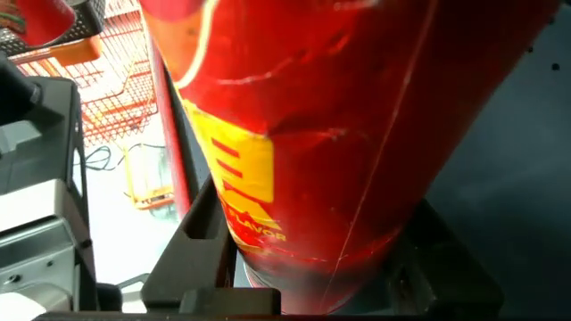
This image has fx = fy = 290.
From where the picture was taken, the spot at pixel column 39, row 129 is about 37.4 cm away.
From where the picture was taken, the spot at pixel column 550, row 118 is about 22.2 cm away.
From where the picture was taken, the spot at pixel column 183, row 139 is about 24.5 cm away.
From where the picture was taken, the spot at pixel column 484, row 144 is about 22.0 cm away.
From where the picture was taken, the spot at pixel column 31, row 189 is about 32.1 cm away.
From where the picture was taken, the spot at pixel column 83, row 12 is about 52.7 cm away.
